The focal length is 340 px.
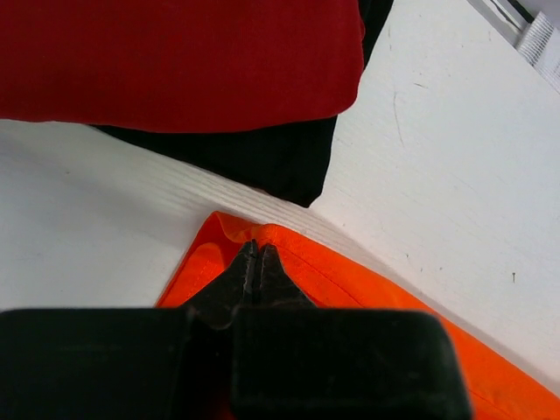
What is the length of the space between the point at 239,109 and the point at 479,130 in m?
0.23

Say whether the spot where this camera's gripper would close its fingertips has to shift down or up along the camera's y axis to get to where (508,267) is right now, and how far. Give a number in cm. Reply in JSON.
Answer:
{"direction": "down", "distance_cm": 3.2}

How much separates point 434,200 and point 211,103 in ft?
0.66

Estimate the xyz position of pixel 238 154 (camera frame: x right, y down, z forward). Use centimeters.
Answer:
(-1.9, -3.2, 18.6)

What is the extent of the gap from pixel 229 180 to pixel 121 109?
0.09m

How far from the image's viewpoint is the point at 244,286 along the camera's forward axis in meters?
0.10

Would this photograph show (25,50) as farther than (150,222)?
No

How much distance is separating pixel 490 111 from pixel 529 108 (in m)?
0.05

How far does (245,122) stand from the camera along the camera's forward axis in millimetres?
164

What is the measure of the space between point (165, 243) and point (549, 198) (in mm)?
346

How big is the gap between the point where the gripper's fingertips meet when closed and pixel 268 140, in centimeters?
6.8

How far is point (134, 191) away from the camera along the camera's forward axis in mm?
195

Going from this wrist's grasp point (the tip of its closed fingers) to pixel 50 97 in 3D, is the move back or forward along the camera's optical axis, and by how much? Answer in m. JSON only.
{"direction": "back", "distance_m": 0.020}

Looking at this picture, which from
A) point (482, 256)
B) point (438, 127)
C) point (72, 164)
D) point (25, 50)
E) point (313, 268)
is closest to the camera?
point (25, 50)

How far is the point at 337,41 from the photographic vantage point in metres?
0.16

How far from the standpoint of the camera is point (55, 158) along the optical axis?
181 millimetres

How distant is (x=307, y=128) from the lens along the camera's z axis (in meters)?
0.19

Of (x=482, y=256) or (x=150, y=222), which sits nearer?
(x=150, y=222)

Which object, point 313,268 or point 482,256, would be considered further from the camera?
point 482,256

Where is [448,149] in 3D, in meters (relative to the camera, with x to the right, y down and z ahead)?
(0.140, -0.051, 0.273)

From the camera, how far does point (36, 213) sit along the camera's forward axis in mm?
180

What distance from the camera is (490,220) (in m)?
0.29

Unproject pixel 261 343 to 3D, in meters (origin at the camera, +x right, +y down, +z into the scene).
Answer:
(-0.001, 0.013, 0.033)

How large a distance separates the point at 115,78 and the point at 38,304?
0.431 ft

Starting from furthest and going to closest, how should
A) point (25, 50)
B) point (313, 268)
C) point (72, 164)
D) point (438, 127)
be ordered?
point (438, 127) → point (313, 268) → point (72, 164) → point (25, 50)

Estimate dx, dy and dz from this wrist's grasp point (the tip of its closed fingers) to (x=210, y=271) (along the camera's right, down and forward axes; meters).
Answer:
(-0.033, 0.019, 0.062)

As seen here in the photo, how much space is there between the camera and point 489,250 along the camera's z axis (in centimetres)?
29.8
